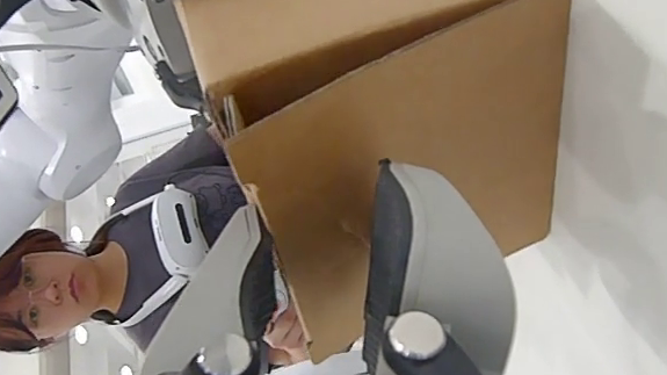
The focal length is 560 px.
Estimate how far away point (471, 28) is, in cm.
11.1
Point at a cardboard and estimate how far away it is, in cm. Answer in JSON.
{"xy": [407, 34], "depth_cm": 11.4}
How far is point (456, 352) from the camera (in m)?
0.081
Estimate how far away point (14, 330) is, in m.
0.872
